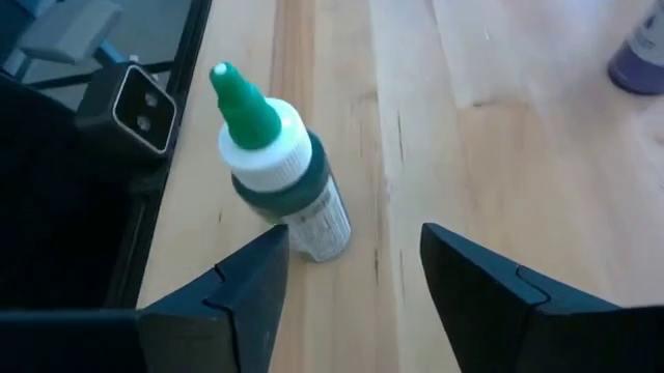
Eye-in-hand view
Teleop here, how wide is the green cap so I can set the jaws (cm)? Answer in JSON.
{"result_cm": 1.2}
real length of the green cap (cm)? Answer in JSON.
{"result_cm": 2.5}
